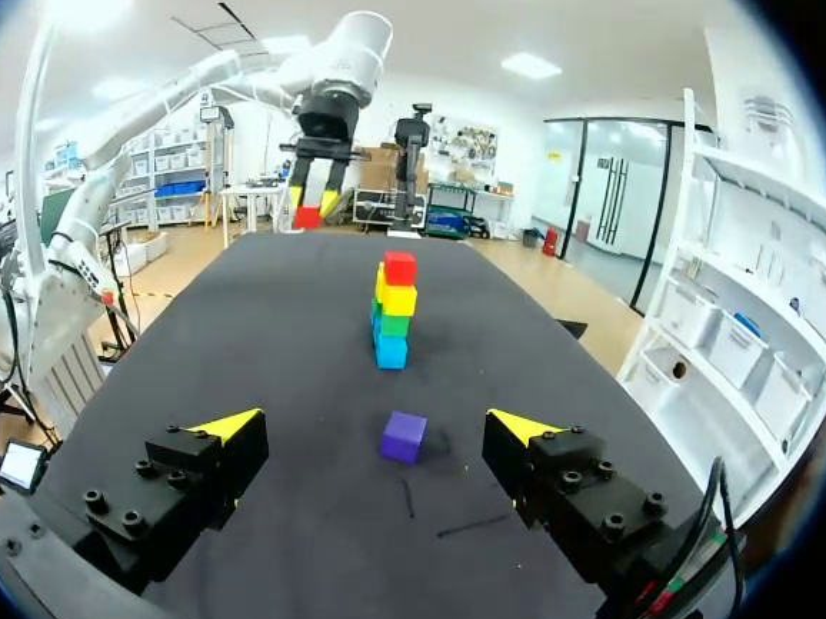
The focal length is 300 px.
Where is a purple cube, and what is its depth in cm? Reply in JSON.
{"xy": [403, 432], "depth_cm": 22.2}
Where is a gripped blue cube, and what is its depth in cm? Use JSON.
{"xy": [392, 350], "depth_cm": 33.5}
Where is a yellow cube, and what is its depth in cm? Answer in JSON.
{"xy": [400, 298], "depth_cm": 32.1}
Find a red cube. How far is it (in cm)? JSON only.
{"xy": [400, 269], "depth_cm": 31.8}
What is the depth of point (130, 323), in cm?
113.0
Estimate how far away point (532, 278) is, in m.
3.14
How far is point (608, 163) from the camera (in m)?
2.95
